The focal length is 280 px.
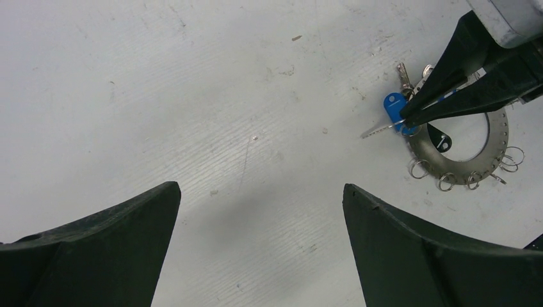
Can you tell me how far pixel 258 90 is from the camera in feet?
0.990

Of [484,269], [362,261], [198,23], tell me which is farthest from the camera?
[198,23]

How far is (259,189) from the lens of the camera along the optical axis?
293 mm

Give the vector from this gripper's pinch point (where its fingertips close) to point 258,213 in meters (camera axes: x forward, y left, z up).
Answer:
(0.141, 0.007, -0.042)

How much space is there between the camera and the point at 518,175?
332 mm

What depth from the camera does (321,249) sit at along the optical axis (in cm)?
29.6

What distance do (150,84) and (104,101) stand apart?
5.0cm

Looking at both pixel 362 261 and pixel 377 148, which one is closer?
pixel 362 261

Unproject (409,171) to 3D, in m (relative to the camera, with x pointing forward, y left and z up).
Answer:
(0.315, -0.159, -0.016)

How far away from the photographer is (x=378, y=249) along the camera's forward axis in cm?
10.0

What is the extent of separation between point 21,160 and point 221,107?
201mm

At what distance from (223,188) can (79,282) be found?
8.50 inches

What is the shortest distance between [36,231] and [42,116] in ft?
0.370

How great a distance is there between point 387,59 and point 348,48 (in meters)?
0.049

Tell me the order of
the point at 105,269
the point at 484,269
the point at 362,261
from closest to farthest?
1. the point at 484,269
2. the point at 105,269
3. the point at 362,261

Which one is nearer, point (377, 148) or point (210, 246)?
point (210, 246)

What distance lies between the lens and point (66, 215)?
10.55 inches

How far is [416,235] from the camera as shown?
3.09 inches

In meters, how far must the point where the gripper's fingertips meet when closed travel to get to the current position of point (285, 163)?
0.151

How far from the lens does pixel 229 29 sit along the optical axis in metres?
0.303

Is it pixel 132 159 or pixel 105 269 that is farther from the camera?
pixel 132 159

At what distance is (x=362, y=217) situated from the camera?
0.383 feet

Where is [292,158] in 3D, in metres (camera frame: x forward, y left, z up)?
(0.300, -0.024, -0.001)

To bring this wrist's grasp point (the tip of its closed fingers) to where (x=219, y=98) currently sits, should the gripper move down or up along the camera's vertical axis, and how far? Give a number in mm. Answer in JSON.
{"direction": "up", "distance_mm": 80}

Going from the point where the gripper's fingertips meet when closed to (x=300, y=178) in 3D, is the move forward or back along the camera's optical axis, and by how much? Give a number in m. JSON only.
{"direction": "forward", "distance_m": 0.150}

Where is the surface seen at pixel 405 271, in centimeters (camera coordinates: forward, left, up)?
(8.0, -3.9, -3.3)

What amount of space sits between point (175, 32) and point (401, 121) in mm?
261
